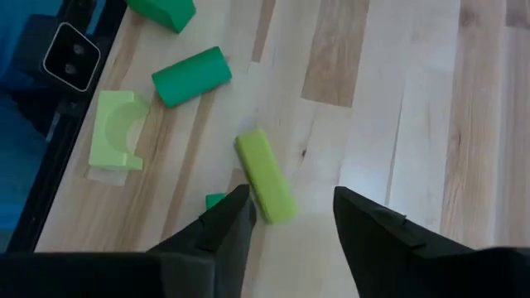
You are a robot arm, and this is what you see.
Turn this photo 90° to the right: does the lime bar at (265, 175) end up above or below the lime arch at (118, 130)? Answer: Below.
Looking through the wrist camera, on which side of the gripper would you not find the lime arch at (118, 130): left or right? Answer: Right.
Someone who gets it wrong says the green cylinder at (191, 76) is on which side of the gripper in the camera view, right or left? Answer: Right.
